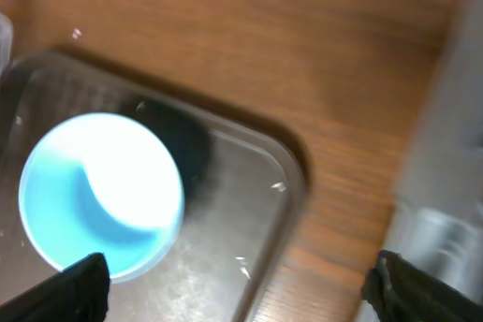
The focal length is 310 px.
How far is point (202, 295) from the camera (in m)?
0.263
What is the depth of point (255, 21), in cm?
24.9
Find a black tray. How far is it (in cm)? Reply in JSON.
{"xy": [195, 298], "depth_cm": 26.5}
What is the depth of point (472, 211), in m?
0.171
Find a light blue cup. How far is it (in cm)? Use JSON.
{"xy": [101, 190], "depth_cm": 26.8}
